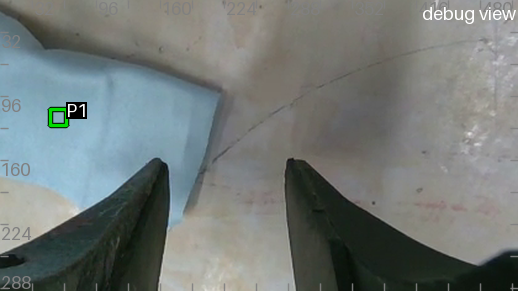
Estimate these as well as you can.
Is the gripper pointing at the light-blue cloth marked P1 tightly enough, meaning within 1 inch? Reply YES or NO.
NO

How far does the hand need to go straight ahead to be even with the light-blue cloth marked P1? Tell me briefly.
I'd say 1.2 inches.

